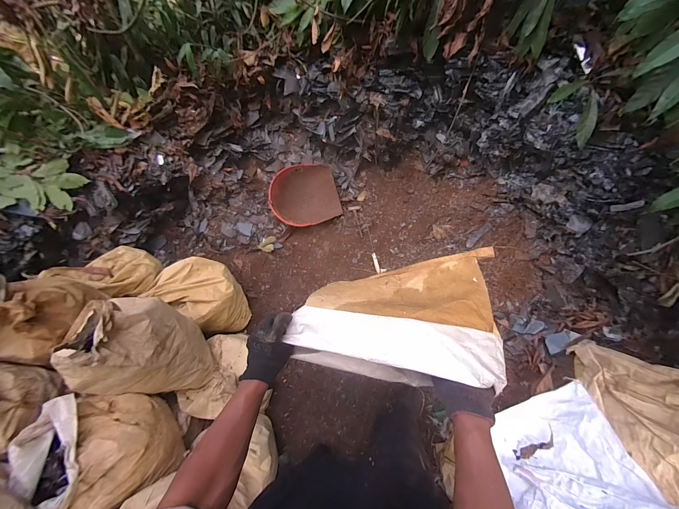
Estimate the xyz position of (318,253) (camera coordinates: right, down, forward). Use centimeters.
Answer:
(-12.6, -0.4, 170.0)

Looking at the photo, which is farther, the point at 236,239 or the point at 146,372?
the point at 236,239

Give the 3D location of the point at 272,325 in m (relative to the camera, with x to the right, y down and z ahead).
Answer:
(-0.132, 0.139, 0.560)

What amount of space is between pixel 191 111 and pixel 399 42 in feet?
4.041

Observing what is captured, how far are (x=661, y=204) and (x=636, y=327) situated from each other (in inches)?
21.54

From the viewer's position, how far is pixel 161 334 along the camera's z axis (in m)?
0.908

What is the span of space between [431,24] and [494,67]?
335 mm

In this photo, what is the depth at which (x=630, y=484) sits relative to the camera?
0.853 metres

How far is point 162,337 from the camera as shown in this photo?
913mm

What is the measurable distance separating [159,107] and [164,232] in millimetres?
699

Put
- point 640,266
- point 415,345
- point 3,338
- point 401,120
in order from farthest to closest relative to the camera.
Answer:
point 401,120, point 640,266, point 3,338, point 415,345

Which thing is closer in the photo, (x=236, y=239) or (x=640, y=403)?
(x=640, y=403)

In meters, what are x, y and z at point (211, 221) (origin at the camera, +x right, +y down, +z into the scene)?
(-0.805, -0.209, 1.792)

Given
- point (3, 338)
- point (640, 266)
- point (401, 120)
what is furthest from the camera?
point (401, 120)

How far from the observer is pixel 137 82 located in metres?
1.662

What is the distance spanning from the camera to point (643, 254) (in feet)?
3.246

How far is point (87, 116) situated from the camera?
1554 mm

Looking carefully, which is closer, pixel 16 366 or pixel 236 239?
pixel 16 366

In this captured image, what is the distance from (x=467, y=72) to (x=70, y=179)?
195.2 cm

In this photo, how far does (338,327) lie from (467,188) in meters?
1.412

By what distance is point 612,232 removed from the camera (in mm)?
1066

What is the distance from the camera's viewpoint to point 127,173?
59.41 inches

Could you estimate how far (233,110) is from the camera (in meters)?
1.846
